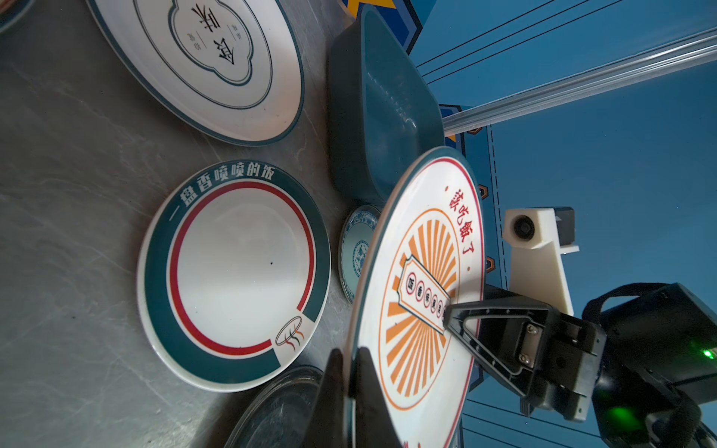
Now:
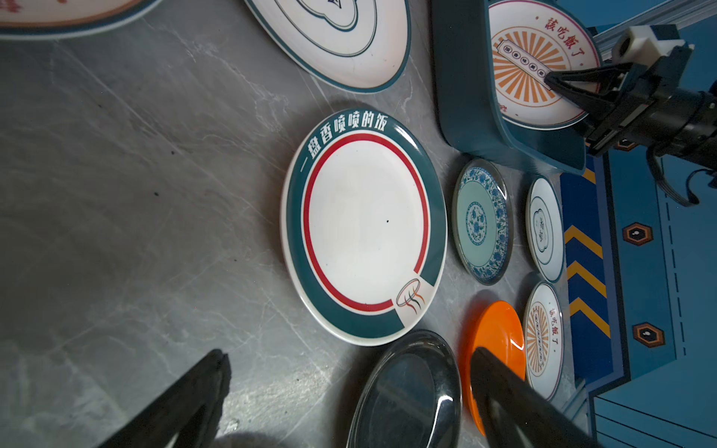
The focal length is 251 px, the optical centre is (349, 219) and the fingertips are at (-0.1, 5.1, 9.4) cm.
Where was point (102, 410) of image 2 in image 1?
out of view
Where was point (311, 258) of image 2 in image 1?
[176, 307]
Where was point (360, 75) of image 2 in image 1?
[249, 128]
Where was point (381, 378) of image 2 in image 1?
[255, 420]
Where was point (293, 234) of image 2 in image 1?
[153, 284]
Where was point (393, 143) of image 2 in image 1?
[281, 191]
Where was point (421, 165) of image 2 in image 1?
[309, 211]
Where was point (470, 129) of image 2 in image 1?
[358, 183]
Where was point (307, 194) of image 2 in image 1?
[178, 242]
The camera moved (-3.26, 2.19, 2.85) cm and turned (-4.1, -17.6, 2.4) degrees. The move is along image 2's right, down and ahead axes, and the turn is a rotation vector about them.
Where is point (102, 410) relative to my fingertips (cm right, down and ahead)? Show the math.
In image 1: out of view, so can't triangulate
Depth by eye ≈ 11.9 cm
Right of the camera ≈ -11.7 cm
Down from the camera ≈ 8.5 cm
Offset = (right, down, depth) - fingertips = (-11.7, 8.5, 11.9) - (-0.1, 5.1, 9.4) = (-11.6, 3.4, 2.5) cm
Between the fingers? no
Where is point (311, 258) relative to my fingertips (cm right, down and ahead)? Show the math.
In image 1: (176, 307)
Lens distortion: small
Corrected for the turn = (176, 307) rotated by (4.1, 17.6, -2.4) degrees = (277, 281)
Shift in x = 277 - 311 = -34 px
Pixels from centre = 277 - 349 = -72 px
Depth = (focal length × move right - pixels from centre × move ahead) / shift = (251 × (-3.26) - (-72) × 2.85) / (-34) = (-818.26 - (-205.2)) / (-34) = -613.06 / (-34) = 18.0 cm
Right of the camera ≈ -2.7 cm
Down from the camera ≈ 2.6 cm
Offset = (right, down, depth) - fingertips = (-2.7, 2.6, 18.0) - (-0.1, 5.1, 9.4) = (-2.6, -2.5, 8.6) cm
Between the fingers? no
